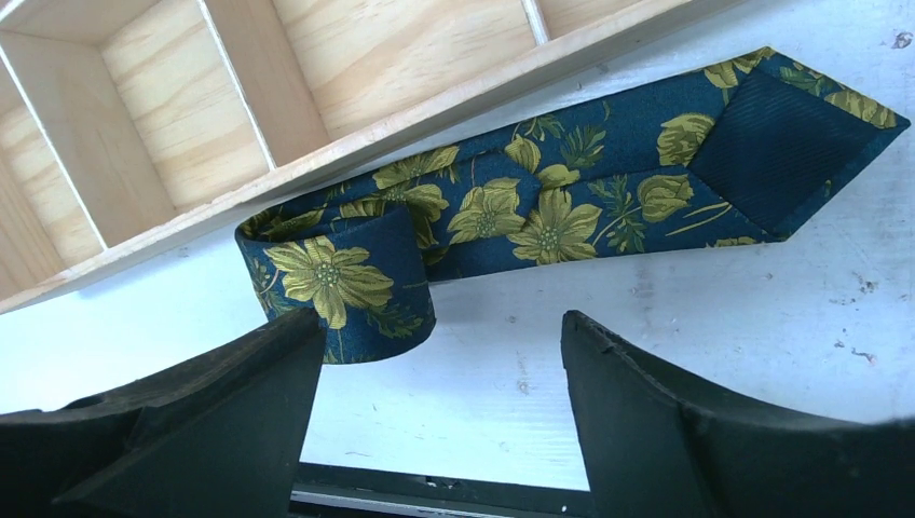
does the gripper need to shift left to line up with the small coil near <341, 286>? Yes
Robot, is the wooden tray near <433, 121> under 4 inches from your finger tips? Yes
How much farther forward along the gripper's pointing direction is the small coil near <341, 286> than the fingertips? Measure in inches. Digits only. 0.6
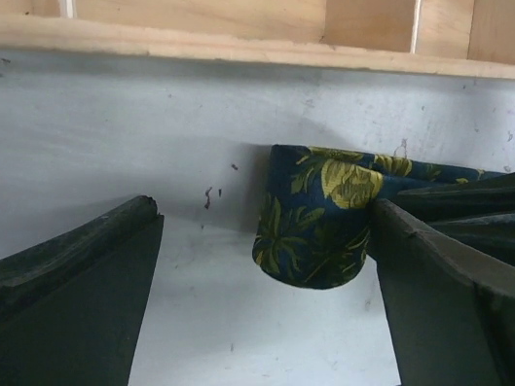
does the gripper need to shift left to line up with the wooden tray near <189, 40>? Yes
